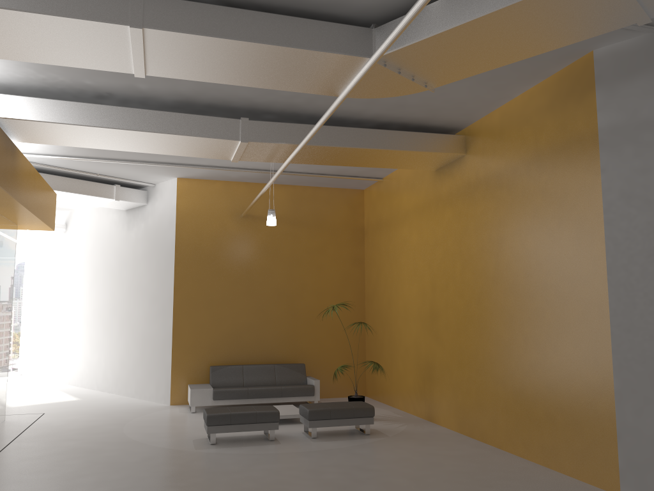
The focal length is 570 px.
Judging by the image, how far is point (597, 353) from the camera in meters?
5.78

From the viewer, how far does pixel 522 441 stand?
6907 mm

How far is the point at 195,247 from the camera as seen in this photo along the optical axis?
37.6 ft

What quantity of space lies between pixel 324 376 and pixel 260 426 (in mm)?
4177

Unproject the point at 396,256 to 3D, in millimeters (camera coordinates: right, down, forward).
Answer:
(1330, 200, 10768)

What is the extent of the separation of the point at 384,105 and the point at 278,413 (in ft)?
14.6

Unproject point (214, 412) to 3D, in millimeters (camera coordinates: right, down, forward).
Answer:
(-1540, 2281, 7736)

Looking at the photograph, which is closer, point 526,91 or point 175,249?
point 526,91

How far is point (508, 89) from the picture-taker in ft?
23.0

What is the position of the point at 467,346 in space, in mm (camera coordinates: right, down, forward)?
(2040, 1457, 8204)

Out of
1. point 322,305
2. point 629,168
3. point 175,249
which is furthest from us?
point 322,305

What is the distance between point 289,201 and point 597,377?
300 inches

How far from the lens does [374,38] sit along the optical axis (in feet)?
17.4

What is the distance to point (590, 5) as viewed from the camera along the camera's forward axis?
4.38 m

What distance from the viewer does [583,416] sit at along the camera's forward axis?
234 inches

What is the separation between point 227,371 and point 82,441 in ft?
11.3

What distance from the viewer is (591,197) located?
5.94 m

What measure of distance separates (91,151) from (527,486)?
827 centimetres

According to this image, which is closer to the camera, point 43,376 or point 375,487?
point 375,487

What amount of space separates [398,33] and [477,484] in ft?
14.6

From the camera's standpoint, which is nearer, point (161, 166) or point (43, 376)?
point (161, 166)

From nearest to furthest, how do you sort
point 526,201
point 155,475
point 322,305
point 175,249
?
1. point 155,475
2. point 526,201
3. point 175,249
4. point 322,305

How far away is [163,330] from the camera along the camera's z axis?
37.2 feet
